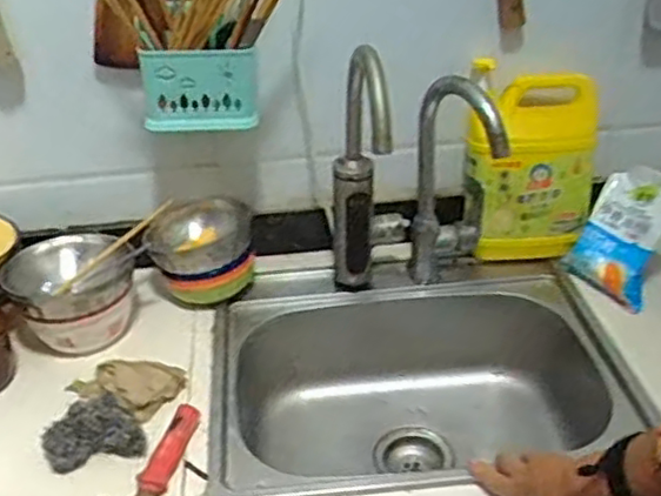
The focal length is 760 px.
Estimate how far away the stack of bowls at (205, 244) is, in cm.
112.3
